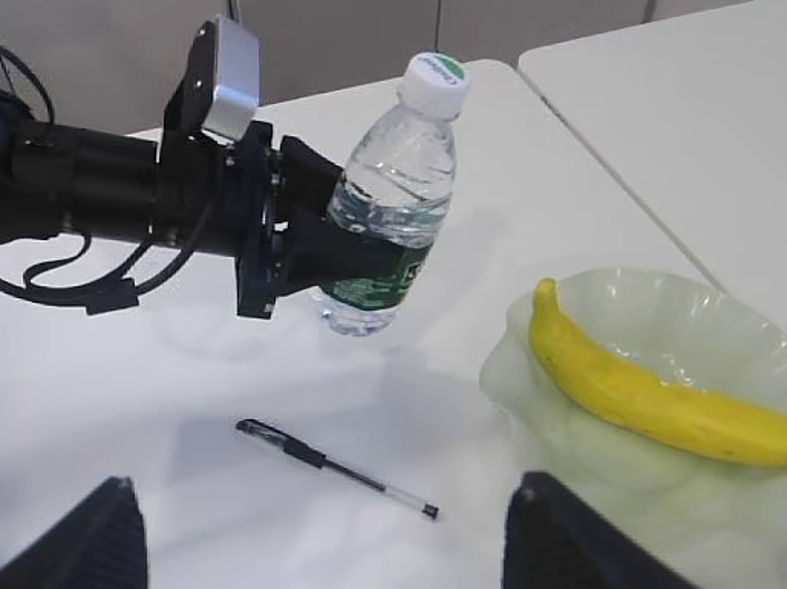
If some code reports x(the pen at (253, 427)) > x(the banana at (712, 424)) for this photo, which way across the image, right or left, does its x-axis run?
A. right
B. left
B.
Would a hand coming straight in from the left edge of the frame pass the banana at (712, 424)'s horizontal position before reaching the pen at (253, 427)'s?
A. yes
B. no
B.
